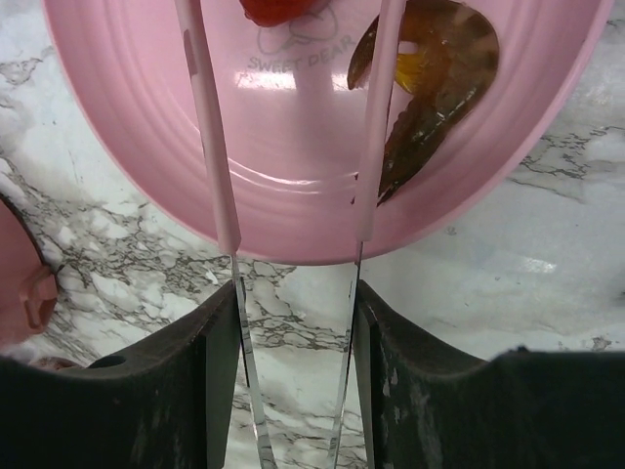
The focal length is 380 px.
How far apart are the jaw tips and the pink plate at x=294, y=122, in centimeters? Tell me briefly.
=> 6.8 centimetres, roughly.
